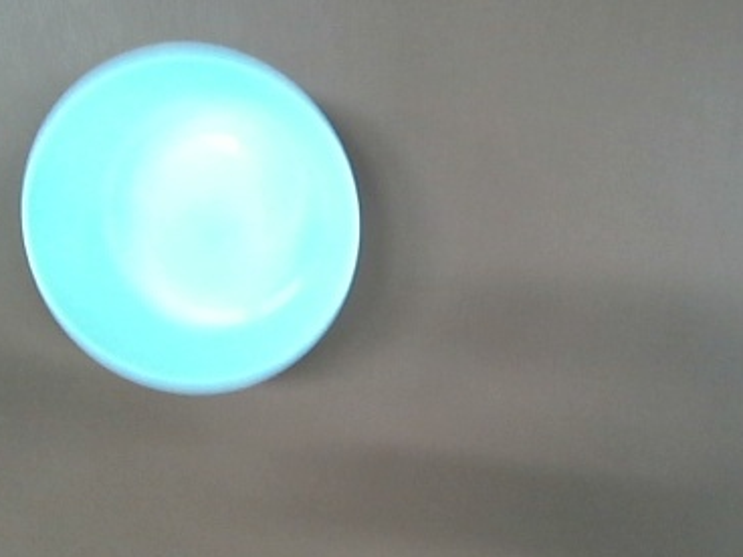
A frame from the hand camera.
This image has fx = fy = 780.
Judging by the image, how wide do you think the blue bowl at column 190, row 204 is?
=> Around 11.9 cm, I'd say.
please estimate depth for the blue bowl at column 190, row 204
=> 30.0 cm or so.
